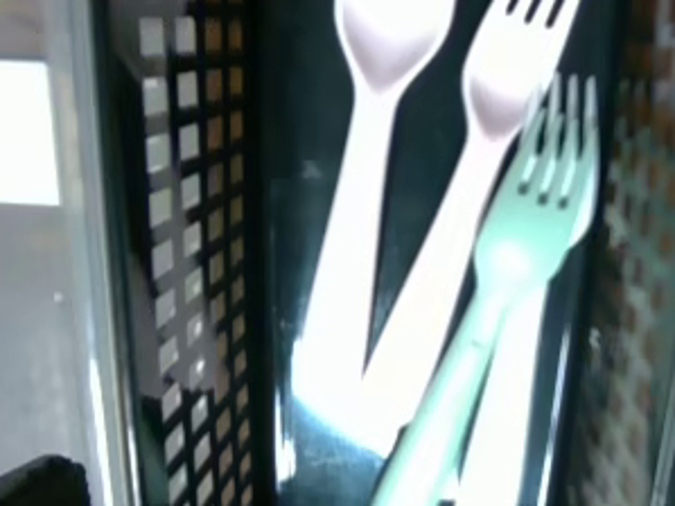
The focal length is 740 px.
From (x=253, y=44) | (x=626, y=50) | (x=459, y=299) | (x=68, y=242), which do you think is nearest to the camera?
(x=626, y=50)

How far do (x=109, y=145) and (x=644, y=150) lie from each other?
120 mm

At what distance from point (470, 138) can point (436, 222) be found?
0.028 meters

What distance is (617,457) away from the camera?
182mm

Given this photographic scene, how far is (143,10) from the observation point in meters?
0.154

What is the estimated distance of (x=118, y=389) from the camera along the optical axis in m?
0.161

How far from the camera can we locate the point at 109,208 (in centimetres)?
15.0

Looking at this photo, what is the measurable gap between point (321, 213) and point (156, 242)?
7.1 cm

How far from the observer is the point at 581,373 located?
22.1 cm

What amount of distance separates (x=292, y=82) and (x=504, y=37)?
0.207ft

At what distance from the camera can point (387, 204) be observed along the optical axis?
0.744 feet

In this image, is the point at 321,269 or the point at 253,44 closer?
the point at 253,44

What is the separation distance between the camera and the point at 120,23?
0.479ft

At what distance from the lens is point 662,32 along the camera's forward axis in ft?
0.530

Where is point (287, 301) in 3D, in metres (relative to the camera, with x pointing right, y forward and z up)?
(-0.015, 0.240, -0.016)

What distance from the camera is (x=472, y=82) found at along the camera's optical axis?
20.9 centimetres

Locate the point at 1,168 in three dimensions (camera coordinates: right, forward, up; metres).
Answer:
(-0.107, 0.250, 0.027)

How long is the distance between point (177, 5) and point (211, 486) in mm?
130

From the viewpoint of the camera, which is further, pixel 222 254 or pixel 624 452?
pixel 222 254

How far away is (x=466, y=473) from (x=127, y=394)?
13.2cm

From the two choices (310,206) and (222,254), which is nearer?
(222,254)

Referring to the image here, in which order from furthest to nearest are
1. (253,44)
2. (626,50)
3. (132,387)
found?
(253,44)
(626,50)
(132,387)

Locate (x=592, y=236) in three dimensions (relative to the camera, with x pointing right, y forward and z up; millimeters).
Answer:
(78, 214, 5)
